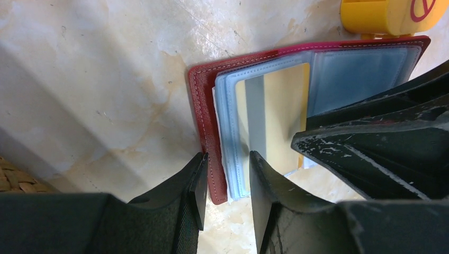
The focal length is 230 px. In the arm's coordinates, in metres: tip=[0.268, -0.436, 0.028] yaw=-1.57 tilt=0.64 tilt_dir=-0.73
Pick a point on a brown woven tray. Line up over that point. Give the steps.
Brown woven tray: at (17, 182)
Going straight down, the gripper lands at: (228, 156)
Gap right in the image: about -0.102 m
Gap up in the image: about 0.017 m (as if seen from straight overhead; perspective puts the point's pixel below the landing spot)
Image right, in the arm's axes = (cos(yaw), sin(yaw)) = (cos(-1.57), sin(-1.57)) = (0.001, -1.000)
Image up, in the arm's axes = (-sin(yaw), cos(yaw)) = (1.000, 0.001)
Move = gap right * image right + gap up * image up = -0.102 * (0.001, -1.000) + 0.017 * (1.000, 0.001) = (0.017, 0.102) m
Goal = tip + move = (0.268, -0.436) + (0.017, 0.102) = (0.285, -0.334) m
Length of the move = sqrt(0.017^2 + 0.102^2) = 0.103 m
Lined up already (within 0.02 m)? 0.103 >= 0.02, so no
